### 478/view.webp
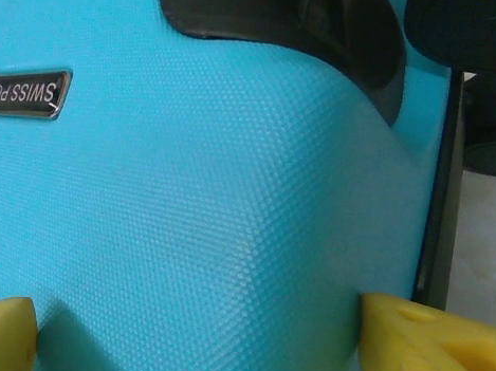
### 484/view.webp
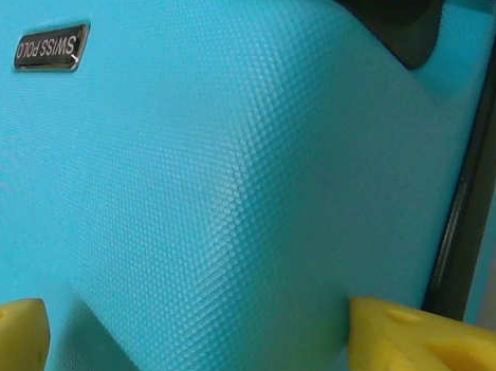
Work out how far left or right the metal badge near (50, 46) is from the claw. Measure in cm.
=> 4.7cm left, more or less.
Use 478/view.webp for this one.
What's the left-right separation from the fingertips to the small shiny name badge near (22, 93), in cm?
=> Probably 5.5cm left.
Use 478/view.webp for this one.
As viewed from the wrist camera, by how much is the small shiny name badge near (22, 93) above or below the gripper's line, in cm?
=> Shift 3.4cm up to line up.
